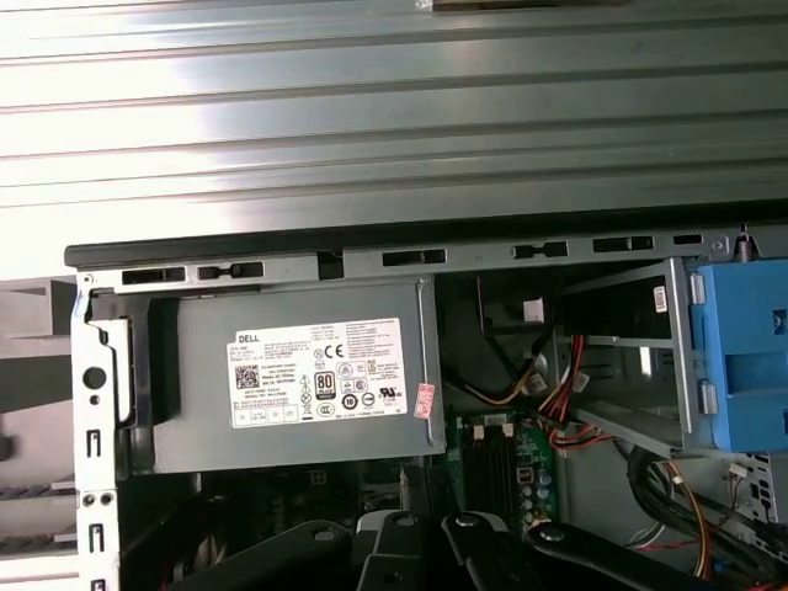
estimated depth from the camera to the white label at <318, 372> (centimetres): 21.5
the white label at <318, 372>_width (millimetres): 43
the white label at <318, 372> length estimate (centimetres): 7.7
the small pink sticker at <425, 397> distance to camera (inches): 8.5
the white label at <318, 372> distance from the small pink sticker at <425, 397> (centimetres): 4.9
